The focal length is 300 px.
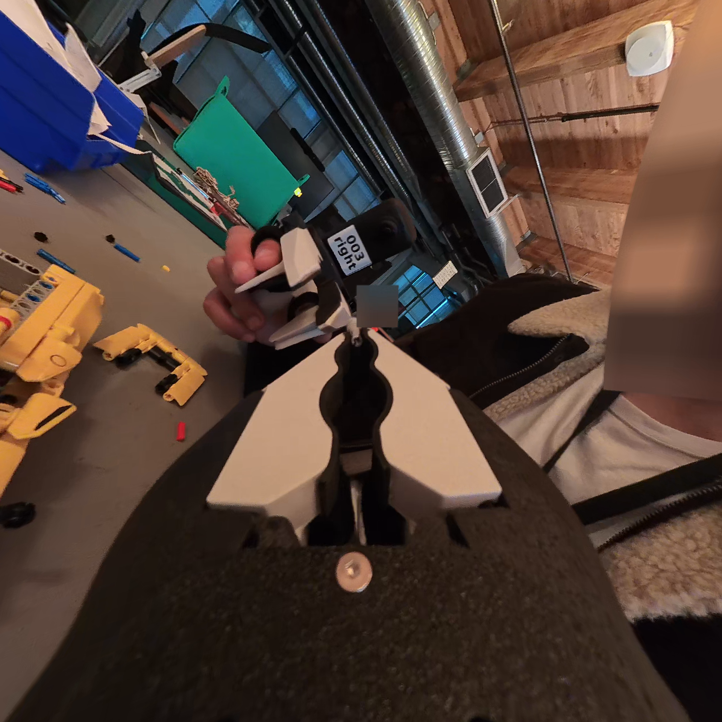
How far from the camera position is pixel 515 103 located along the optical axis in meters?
3.34

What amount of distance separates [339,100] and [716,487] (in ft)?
20.91

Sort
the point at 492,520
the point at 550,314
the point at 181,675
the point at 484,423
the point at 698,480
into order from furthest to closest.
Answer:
the point at 550,314 → the point at 698,480 → the point at 484,423 → the point at 492,520 → the point at 181,675

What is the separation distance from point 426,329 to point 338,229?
0.20 meters

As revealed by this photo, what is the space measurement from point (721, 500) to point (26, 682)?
1.089ft

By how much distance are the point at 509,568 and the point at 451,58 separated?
16.026 feet

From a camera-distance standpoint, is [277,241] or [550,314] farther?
[550,314]

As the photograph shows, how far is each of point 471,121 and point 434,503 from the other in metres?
5.02

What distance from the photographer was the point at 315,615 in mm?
45

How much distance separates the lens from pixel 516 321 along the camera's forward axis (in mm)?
324

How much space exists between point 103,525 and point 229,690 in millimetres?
155

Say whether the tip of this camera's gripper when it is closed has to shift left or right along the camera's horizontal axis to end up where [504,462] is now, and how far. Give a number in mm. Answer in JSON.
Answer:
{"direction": "right", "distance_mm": 35}

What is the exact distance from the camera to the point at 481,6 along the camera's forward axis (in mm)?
2859

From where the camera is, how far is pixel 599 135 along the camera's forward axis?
2.87m

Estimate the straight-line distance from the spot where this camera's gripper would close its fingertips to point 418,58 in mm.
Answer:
3912

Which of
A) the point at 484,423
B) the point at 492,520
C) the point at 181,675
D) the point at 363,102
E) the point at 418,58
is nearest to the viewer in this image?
the point at 181,675

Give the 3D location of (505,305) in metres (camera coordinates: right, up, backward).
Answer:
(0.171, 0.065, -0.358)

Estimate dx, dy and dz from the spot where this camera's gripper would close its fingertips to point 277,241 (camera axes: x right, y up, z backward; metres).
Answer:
(-0.060, 0.072, -0.065)

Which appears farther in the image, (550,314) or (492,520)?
(550,314)

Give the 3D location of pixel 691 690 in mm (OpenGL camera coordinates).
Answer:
(165, -164, -151)

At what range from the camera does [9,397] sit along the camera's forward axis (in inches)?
5.14

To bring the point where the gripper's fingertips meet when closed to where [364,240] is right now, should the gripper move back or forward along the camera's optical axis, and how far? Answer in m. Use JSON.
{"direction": "forward", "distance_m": 0.127}

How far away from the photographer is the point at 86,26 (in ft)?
14.61

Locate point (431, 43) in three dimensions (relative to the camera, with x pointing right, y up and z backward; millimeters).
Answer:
(644, 2921, -2783)

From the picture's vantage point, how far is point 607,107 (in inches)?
103.75

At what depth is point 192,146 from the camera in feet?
3.54

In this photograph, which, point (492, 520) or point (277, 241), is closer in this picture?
point (492, 520)
